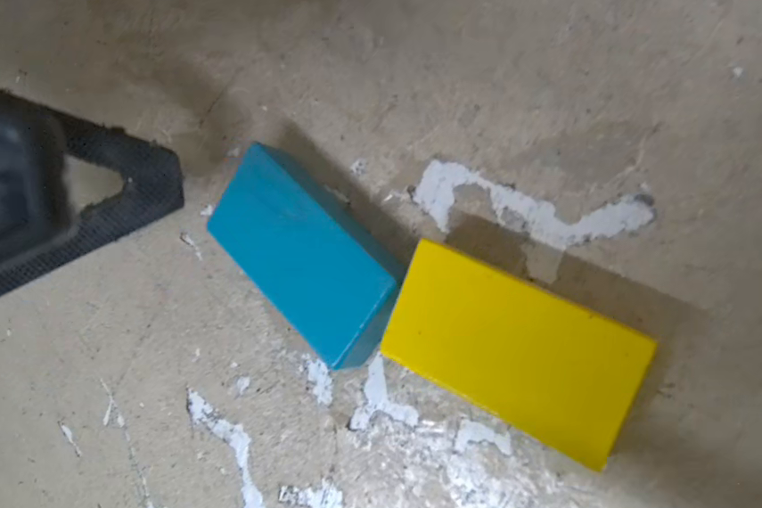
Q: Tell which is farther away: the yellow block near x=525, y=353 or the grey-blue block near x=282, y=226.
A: the grey-blue block
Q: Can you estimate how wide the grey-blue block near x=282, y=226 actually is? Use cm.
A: approx. 3.2 cm
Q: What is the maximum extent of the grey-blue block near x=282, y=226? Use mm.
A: approx. 62 mm
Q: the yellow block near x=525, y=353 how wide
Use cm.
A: approx. 2.9 cm
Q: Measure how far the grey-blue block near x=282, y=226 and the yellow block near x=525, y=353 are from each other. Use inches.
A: approx. 3.0 in
